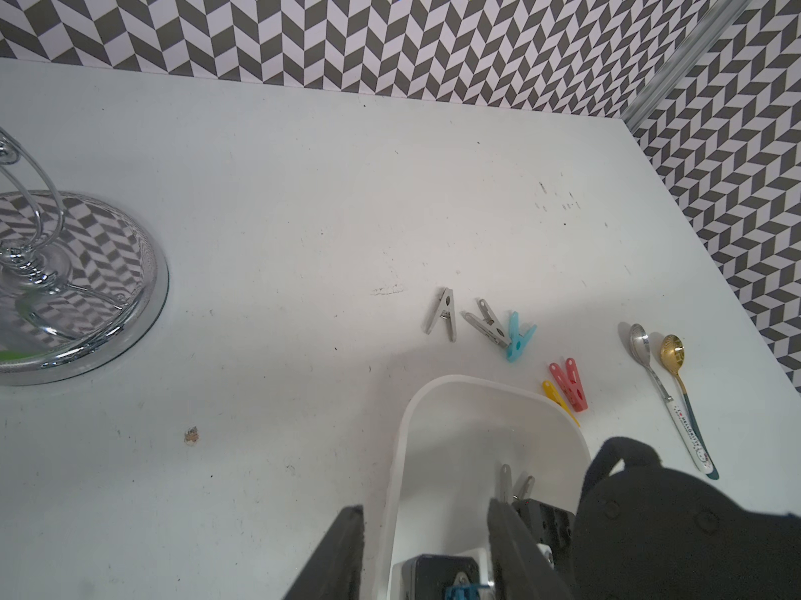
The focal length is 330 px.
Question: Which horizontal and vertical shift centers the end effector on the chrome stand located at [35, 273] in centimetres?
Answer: 27.0 centimeters to the left, 0.7 centimeters up

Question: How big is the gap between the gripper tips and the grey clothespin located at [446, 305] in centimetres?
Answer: about 29.2 centimeters

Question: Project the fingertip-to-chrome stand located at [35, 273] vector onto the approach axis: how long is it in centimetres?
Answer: about 17.0 centimeters

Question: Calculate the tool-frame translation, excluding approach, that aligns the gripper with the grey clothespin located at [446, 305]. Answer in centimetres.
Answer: 4.3 centimeters to the right, 6.7 centimeters down

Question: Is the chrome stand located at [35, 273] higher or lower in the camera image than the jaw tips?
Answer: higher

